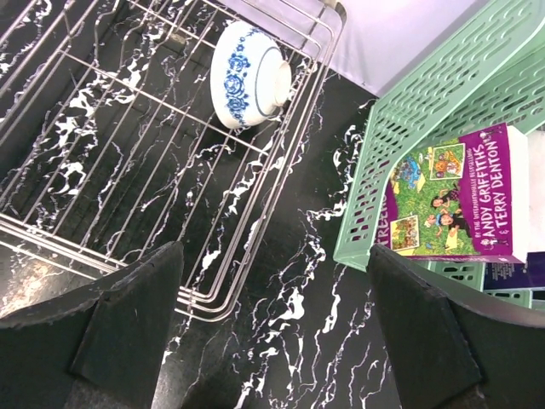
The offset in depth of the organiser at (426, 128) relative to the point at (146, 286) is 25 centimetres.
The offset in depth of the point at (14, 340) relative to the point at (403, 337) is -5 centimetres.
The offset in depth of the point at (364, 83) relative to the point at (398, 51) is 8 centimetres.
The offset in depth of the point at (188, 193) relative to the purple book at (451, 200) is 7 centimetres.
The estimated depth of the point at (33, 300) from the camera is 35 centimetres.
